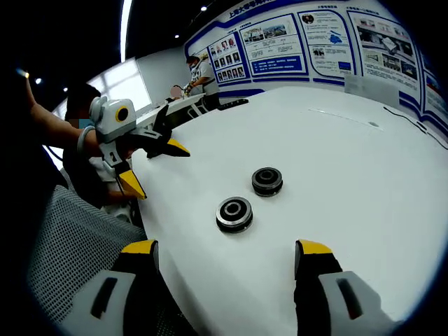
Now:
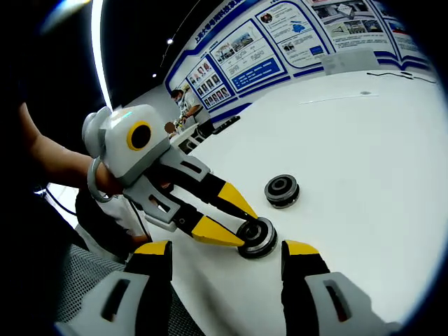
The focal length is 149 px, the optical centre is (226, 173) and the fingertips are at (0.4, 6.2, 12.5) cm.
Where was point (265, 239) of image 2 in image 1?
[242, 218]
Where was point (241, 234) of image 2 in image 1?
[221, 208]
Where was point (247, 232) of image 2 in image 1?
[227, 207]
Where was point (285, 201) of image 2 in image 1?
[267, 191]
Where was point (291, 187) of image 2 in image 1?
[276, 180]
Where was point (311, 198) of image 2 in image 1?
[291, 195]
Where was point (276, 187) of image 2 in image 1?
[263, 176]
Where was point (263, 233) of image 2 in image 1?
[241, 212]
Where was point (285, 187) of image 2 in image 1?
[271, 179]
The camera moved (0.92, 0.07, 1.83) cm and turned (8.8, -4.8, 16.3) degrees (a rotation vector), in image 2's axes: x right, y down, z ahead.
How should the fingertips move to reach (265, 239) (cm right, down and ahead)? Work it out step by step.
In image 1: (242, 218)
Lens distortion: small
Corrected for the turn = (242, 218) rotated by (-8.8, 4.8, -16.3) degrees = (272, 236)
Shift in x = 272 - 265 = 7 px, too small to triangulate
Depth by eye: about 12.4 cm
Right of the camera: about 3.6 cm
Down from the camera: about 6.2 cm
Offset = (right, down, depth) - fingertips = (3.6, 6.2, 12.4) - (0.4, 6.2, 12.5) = (3.2, 0.0, -0.1) cm
Between the fingers? maybe
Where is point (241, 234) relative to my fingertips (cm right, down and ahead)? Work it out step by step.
In image 1: (221, 208)
Lens distortion: small
Corrected for the turn = (221, 208) rotated by (-8.8, 4.8, -16.3) degrees = (247, 231)
Shift in x = 247 - 241 = 6 px, too small to triangulate
Depth by eye: about 14.3 cm
Right of the camera: about 1.5 cm
Down from the camera: about 6.2 cm
Offset = (right, down, depth) - fingertips = (1.5, 6.2, 14.3) - (0.4, 6.2, 12.5) = (1.1, 0.0, 1.8) cm
Between the fingers? no
